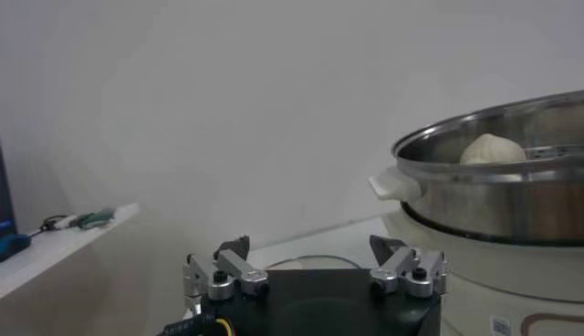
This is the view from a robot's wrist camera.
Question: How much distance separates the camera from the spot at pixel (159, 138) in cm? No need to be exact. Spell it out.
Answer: seventy centimetres

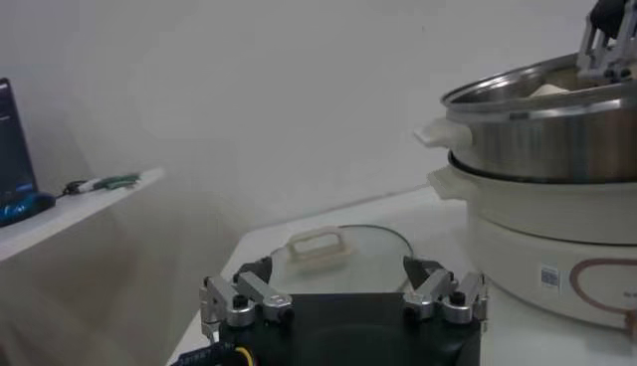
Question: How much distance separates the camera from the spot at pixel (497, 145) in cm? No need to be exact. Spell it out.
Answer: twenty-nine centimetres

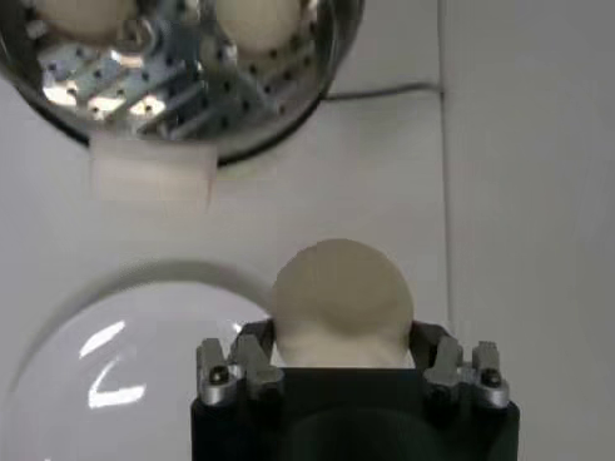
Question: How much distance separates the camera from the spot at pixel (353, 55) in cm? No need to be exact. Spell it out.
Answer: fifty-five centimetres

